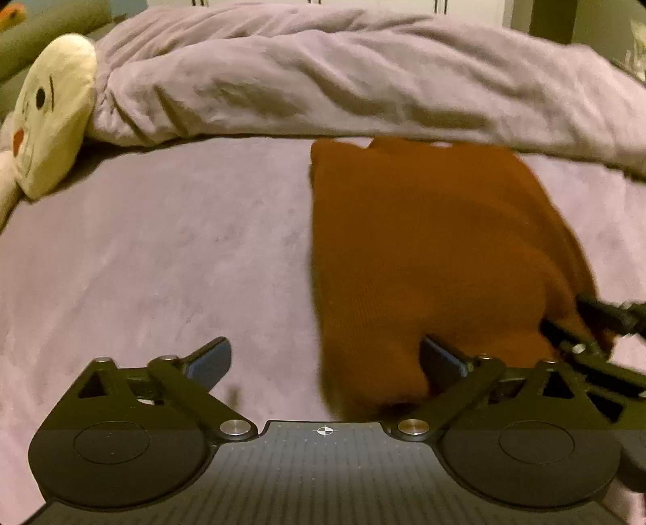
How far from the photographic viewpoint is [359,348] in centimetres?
13.2

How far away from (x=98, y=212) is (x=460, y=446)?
0.410 metres

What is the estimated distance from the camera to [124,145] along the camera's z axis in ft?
1.227

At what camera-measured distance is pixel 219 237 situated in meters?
0.255

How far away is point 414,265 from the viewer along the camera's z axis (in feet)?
0.490

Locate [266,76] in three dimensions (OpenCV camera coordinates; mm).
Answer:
(-72, -241, 325)

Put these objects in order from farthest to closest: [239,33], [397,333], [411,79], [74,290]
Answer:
[239,33] → [411,79] → [74,290] → [397,333]

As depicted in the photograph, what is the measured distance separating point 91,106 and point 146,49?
247 millimetres

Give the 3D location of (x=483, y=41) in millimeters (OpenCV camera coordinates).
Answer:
(236, -330, 302)

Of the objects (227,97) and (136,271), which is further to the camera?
(227,97)

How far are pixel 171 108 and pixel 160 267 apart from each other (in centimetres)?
26.5

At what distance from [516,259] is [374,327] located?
96 millimetres

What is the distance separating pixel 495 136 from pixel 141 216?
0.438 metres

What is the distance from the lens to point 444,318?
13.6 centimetres

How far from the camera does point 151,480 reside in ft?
0.127

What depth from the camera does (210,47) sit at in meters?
0.336

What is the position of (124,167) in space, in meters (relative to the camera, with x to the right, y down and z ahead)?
(-0.297, -0.148, 0.362)

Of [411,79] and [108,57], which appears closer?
[411,79]

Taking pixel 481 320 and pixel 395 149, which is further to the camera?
pixel 395 149

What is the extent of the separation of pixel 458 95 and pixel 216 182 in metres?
0.314

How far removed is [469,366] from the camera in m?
0.091

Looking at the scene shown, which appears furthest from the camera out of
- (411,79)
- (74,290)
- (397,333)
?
(411,79)

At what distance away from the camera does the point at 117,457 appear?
4.1cm
